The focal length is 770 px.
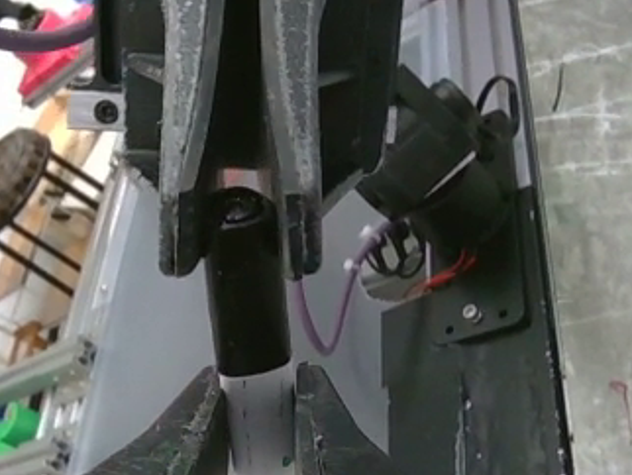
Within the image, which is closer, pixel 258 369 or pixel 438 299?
pixel 258 369

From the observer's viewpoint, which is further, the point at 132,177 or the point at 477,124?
the point at 132,177

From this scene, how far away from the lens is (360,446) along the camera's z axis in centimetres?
9.7

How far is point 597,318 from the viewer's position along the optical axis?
0.479m

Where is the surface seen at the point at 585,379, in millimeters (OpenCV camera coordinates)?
(161, 85, 462)

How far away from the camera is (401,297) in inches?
23.02

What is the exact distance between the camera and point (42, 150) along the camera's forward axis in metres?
1.820

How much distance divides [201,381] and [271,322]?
17 mm

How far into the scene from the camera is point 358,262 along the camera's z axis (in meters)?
0.630

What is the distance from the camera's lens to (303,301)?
0.638 m

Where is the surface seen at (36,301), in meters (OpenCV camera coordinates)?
(-0.768, 0.175, 2.083)

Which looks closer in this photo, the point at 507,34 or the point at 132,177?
the point at 507,34

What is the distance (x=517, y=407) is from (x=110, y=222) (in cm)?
64.7

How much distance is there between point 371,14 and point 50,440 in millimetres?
721

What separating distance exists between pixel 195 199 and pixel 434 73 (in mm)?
639

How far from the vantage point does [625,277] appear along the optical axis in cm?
48.3

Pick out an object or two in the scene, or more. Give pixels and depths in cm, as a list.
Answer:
- black pen cap (250, 297): 11.8 cm

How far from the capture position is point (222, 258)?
11.4 centimetres
